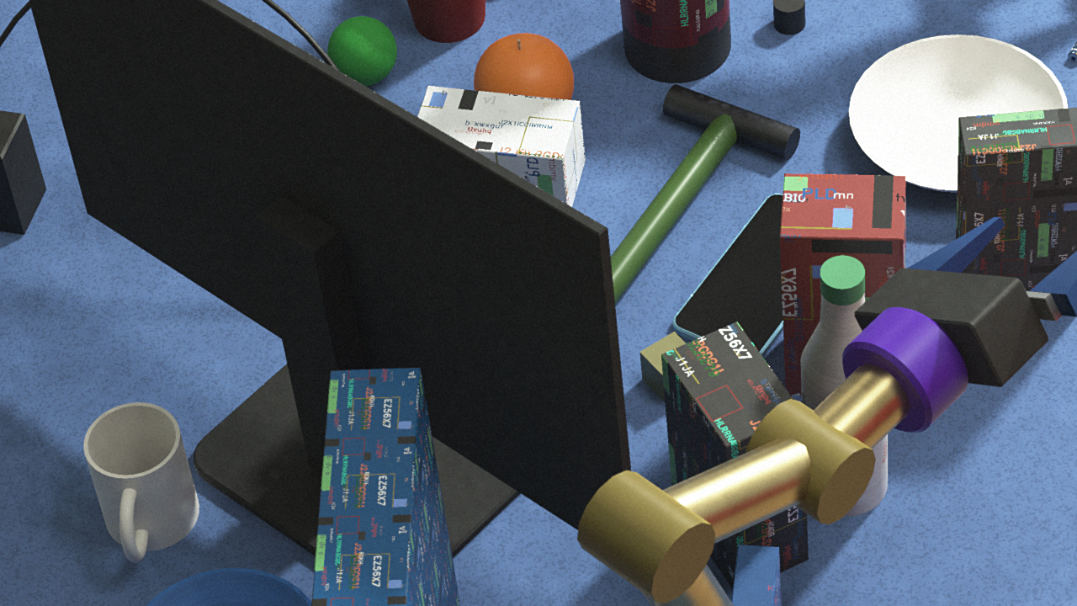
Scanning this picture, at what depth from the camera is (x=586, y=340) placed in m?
2.042

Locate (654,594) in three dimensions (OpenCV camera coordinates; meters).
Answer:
(0.065, 0.163, 1.818)

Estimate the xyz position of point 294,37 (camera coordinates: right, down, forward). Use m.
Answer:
(-0.203, -0.221, 2.711)

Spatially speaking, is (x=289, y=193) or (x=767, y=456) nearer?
(x=767, y=456)

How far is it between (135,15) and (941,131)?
2.322 ft

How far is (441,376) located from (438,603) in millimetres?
171

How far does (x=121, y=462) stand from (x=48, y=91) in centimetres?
43.5

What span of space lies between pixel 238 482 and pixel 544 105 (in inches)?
15.48

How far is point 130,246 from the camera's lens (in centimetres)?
256.9

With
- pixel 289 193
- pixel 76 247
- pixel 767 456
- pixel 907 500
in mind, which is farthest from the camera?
pixel 76 247

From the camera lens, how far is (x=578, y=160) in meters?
2.562

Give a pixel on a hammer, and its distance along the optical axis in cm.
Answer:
(695, 170), 254.1 cm

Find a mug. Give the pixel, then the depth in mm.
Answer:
[141, 477], 2305 mm

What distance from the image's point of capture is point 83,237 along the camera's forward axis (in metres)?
2.580

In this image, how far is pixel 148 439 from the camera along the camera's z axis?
2.376 metres

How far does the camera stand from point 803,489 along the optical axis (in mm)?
1906

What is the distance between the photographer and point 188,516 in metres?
2.367

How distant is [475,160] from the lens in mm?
1996

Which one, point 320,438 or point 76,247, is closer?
point 320,438
